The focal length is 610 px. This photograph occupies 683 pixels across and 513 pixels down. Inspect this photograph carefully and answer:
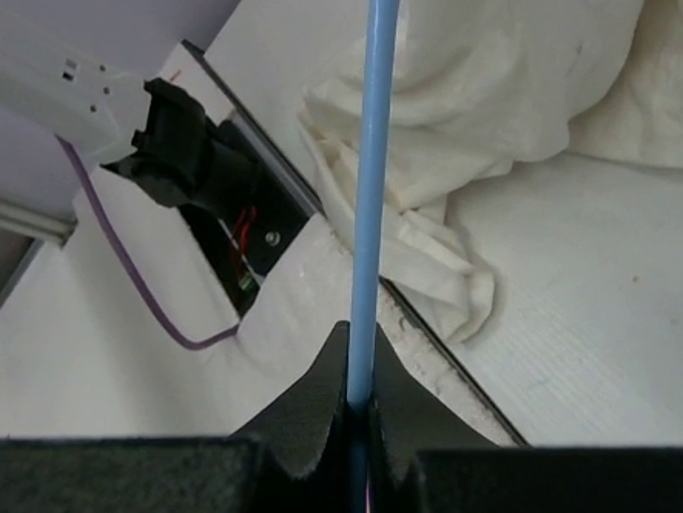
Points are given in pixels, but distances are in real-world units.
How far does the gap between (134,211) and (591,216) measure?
0.549 m

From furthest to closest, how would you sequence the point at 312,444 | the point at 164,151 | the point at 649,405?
the point at 164,151, the point at 649,405, the point at 312,444

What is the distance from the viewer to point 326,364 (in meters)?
0.115

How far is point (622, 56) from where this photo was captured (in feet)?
1.054

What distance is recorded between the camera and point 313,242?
51.8cm

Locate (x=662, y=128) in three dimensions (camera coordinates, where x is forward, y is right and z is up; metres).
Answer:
(0.321, 0.175, 0.070)

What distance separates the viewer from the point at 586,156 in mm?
387

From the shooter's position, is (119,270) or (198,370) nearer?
(198,370)

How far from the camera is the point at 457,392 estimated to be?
396 mm

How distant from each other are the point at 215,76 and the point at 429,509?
0.732 meters

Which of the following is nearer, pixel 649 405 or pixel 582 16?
pixel 582 16

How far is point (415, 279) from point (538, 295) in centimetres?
7.9

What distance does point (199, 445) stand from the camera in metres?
0.035

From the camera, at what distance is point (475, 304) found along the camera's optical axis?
402mm

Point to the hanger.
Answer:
[378,99]

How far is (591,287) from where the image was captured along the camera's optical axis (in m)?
0.362

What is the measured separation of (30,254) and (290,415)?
0.936m

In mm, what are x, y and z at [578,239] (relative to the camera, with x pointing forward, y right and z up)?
(375, 149, 11)
